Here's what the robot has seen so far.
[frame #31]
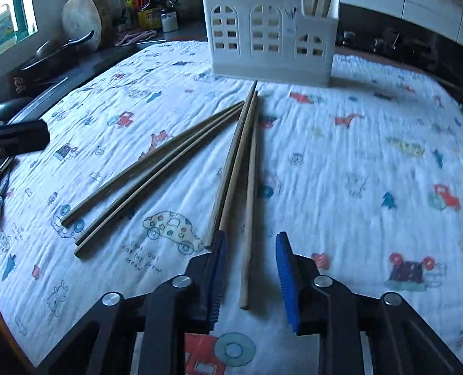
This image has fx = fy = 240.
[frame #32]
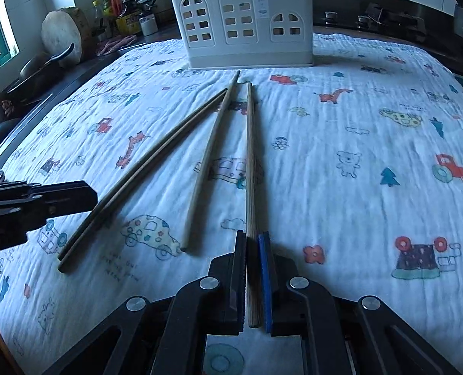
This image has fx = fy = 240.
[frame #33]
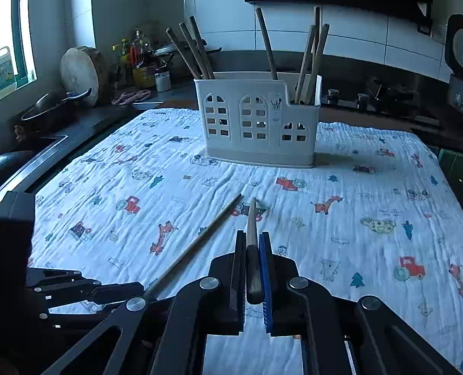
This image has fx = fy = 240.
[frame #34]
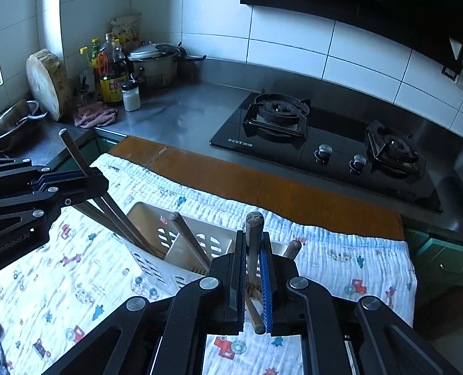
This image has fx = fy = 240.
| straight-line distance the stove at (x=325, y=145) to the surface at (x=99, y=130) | 72.8 cm |
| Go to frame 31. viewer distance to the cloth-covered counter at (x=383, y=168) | 18.3 cm |
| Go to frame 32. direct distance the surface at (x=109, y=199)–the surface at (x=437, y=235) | 23.8 cm |
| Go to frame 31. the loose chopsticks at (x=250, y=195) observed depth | 17.1 cm |
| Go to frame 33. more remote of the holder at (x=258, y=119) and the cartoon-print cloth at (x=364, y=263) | the holder |
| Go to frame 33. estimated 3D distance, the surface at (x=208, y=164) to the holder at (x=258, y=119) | 11.6 cm |
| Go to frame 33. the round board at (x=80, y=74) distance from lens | 76.4 cm |
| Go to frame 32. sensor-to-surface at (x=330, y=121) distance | 19.0 cm |
